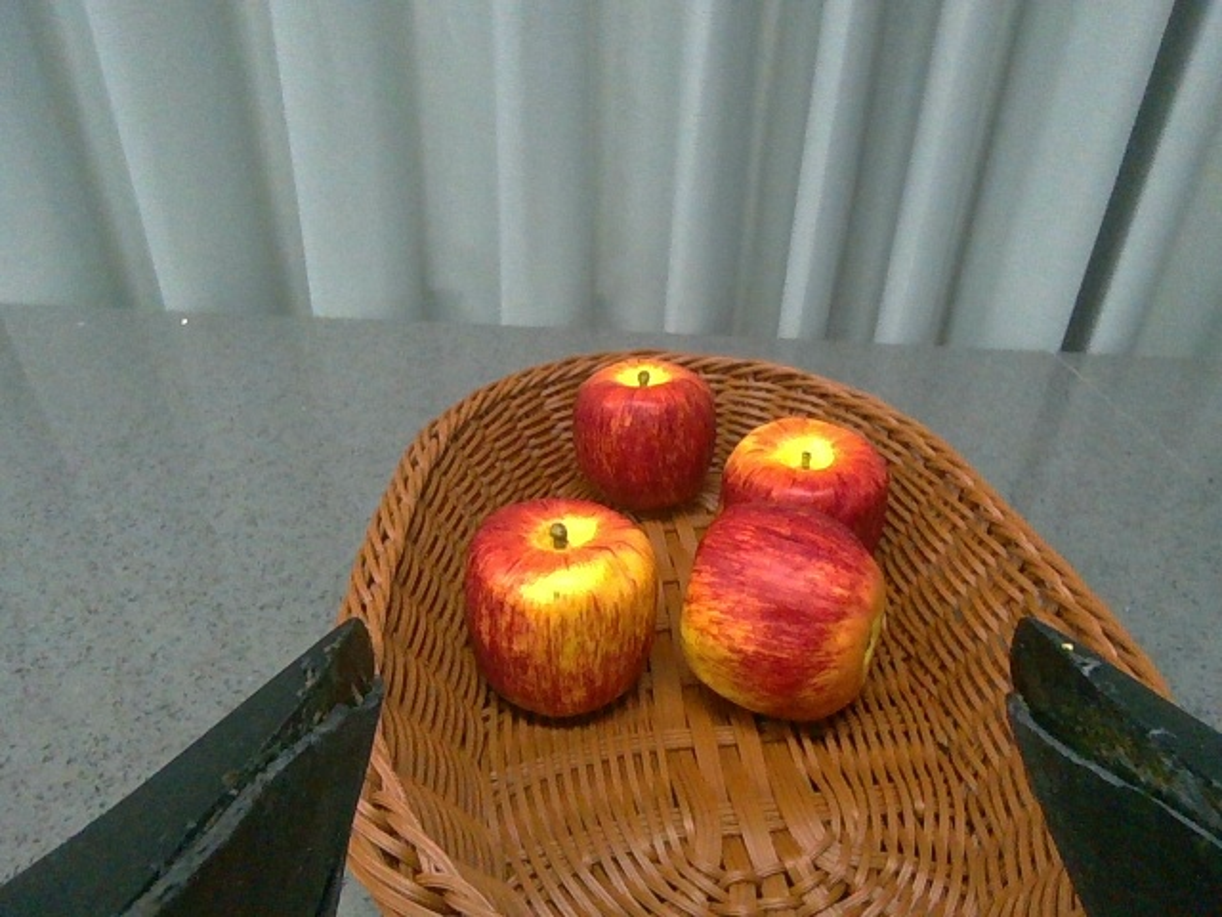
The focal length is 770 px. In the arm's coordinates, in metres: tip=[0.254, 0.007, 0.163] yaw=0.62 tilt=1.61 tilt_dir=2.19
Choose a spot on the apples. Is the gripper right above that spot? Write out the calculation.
Apples: at (558, 602)
Going straight down, the gripper lands: below the image
Offset right in the image ≈ -0.023 m
Offset up in the image ≈ 0.109 m
Image right, in the arm's axes = (cos(yaw), sin(yaw)) = (cos(0.62), sin(0.62)) = (0.814, 0.581)
Image up, in the arm's axes = (-sin(yaw), cos(yaw)) = (-0.581, 0.814)
Move = offset right × image right + offset up × image up = -0.023 × (0.814, 0.581) + 0.109 × (-0.581, 0.814) = (-0.082, 0.075) m
Goal = tip + move = (0.254, 0.007) + (-0.082, 0.075) = (0.172, 0.082) m
Distance to move = √((-0.082)² + 0.075²) = 0.111 m
Lined up (within 0.02 m)? 0.111 ≥ 0.02, so no
